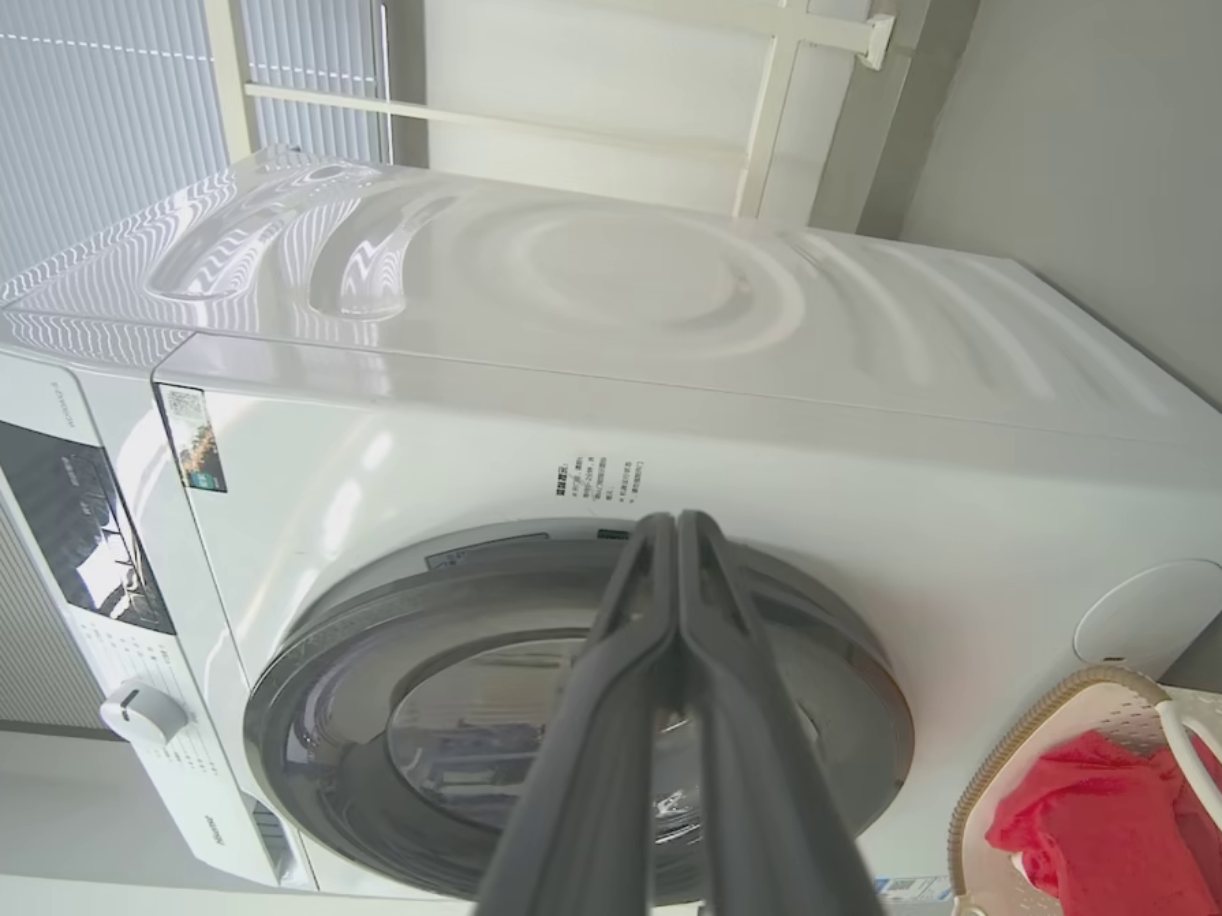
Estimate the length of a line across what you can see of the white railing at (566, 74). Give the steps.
True span ≈ 94.6 cm
Opposite edges: (216, 74), (791, 74)
Span in the image = 791 − 216 = 575 px
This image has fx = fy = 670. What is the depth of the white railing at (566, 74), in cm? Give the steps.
Distance from the camera = focal length × true span / span in the image = 670 × 94.6 / 575 = 110.2 cm
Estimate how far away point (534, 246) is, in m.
0.55
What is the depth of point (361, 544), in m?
0.42
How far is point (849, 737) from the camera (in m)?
0.49
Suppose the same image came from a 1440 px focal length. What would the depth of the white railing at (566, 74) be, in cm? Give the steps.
Distance from the camera = focal length × true span / span in the image = 1440 × 94.6 / 575 = 236.9 cm
